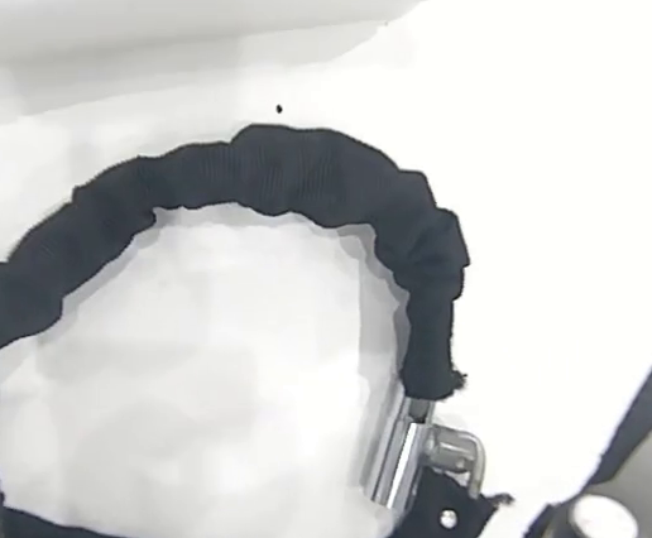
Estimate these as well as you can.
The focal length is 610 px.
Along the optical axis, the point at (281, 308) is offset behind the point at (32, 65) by 34 millimetres.
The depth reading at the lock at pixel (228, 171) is 187 millimetres.
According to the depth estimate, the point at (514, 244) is 252 millimetres from the camera.
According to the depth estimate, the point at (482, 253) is 246 millimetres from the camera.
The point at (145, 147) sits 199 millimetres from the camera.
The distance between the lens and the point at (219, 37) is 201 millimetres.
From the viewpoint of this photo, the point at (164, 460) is 209 millimetres away.
